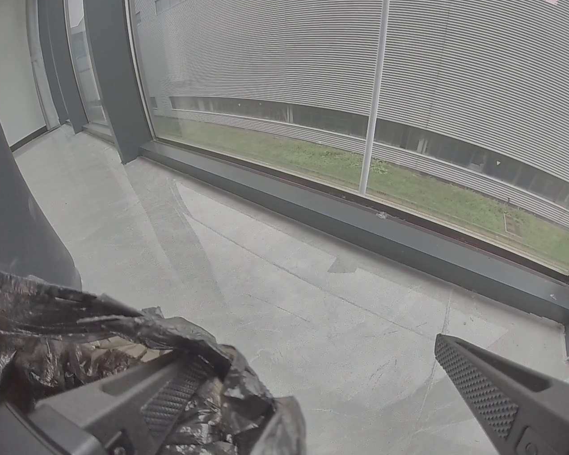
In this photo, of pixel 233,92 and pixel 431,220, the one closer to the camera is pixel 431,220.
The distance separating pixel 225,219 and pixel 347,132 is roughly 32.7 cm.
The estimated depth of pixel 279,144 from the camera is 53.7 cm.
